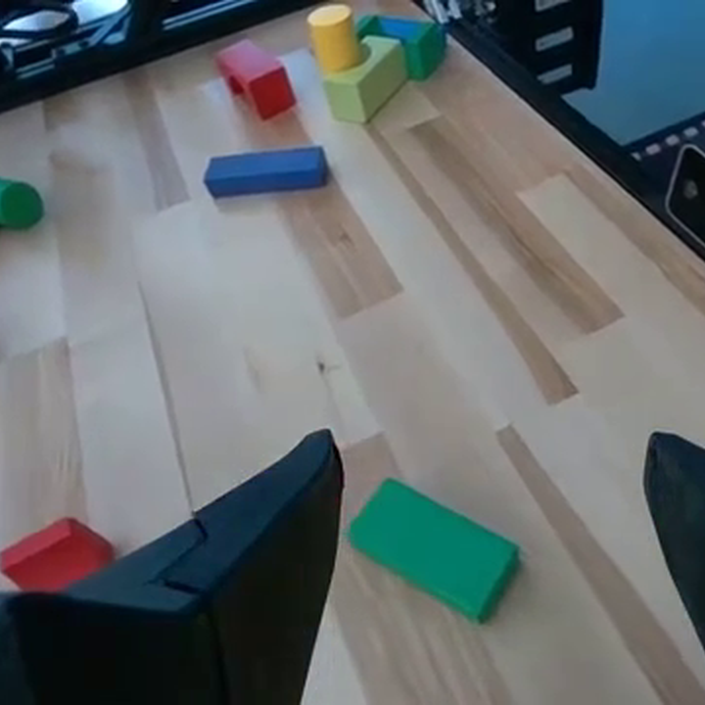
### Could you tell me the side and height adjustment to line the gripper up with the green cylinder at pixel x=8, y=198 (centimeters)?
Left 28.0 cm, up 1.5 cm.

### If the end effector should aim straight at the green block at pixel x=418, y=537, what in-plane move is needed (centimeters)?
Left 1.7 cm, down 9.0 cm.

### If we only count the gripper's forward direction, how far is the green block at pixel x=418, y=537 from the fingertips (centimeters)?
10.6 cm.

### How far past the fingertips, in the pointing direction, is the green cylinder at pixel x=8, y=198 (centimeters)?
30.9 cm.

